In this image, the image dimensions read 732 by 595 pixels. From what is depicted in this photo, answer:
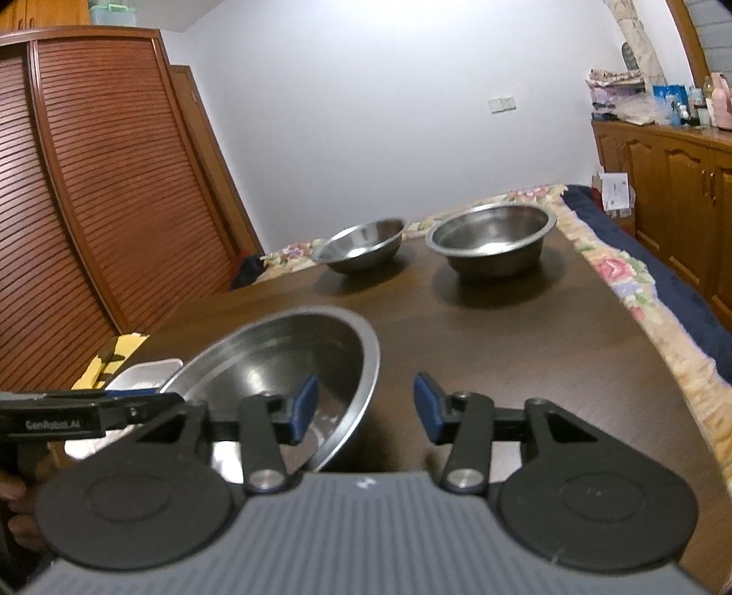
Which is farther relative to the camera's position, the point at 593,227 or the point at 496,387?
the point at 593,227

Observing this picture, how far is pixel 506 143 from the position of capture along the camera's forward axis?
1821mm

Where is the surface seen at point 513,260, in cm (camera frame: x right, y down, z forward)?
(12.0, -3.3, 26.3)

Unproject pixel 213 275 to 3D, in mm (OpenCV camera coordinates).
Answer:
(-667, -104, 1350)

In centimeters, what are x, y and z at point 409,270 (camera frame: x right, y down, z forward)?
(4.6, -3.3, 38.0)

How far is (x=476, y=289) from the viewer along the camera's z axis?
295 millimetres

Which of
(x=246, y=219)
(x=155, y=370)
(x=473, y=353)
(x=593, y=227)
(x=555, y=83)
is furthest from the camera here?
(x=246, y=219)

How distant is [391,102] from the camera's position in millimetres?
1856

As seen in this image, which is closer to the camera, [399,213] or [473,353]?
[473,353]

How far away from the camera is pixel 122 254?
2.986 ft

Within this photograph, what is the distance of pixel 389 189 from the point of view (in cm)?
214.2

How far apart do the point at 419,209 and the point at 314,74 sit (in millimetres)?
1162

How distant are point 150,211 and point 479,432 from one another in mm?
1336

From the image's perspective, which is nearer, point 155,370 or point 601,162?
point 155,370

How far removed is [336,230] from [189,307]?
184.1 cm

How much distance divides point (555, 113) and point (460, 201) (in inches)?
35.04

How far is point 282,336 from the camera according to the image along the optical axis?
21.0cm

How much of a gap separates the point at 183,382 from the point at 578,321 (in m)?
0.271

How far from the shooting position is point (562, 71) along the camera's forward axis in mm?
1483

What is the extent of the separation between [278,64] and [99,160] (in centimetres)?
154.4

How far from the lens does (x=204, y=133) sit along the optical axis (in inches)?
78.88

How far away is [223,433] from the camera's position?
8.7 cm

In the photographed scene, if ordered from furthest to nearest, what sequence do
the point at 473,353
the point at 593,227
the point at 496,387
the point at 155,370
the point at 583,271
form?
the point at 593,227
the point at 155,370
the point at 583,271
the point at 473,353
the point at 496,387
